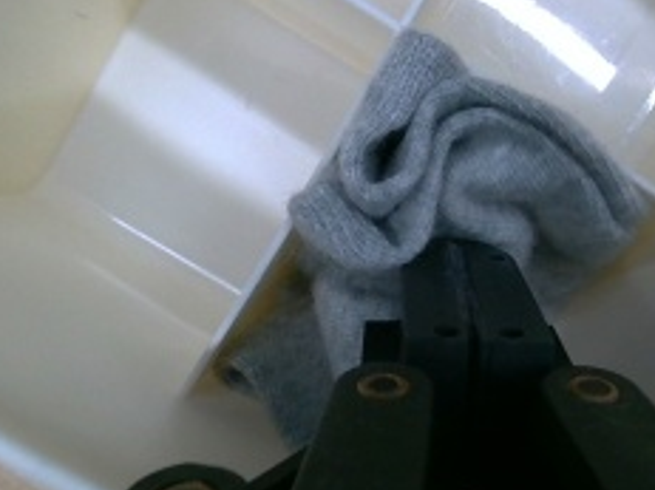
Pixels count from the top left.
<question>closer one? the crumpled grey knit cloth near [466, 177] / the surface at [7, 431]
A: the surface at [7, 431] B: the crumpled grey knit cloth near [466, 177]</question>
<answer>A</answer>
<question>What's the camera depth reading for the surface at [554, 86]?
A: 3 in B: 5 in</question>
<answer>B</answer>
<question>What's the 3D distance the surface at [7, 431] to the crumpled grey knit cloth near [466, 177]?
A: 3 in B: 5 in</question>
<answer>A</answer>
<question>If I'm looking through this camera, how far away is the surface at [7, 165]?
A: 1 in B: 10 in C: 3 in D: 5 in</question>
<answer>D</answer>
<question>Given the surface at [117, 106] and the surface at [18, 361], return the one farther from the camera.
A: the surface at [18, 361] B: the surface at [117, 106]</question>
<answer>B</answer>
